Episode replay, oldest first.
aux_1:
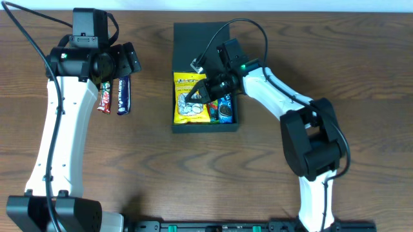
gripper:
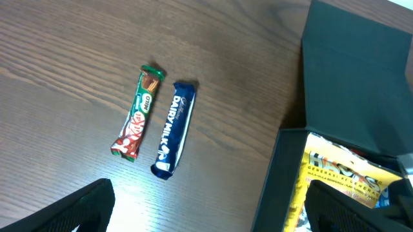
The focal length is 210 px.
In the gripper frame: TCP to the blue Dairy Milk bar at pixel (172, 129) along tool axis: 0.19 meters
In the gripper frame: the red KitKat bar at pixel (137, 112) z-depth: 0.30 meters
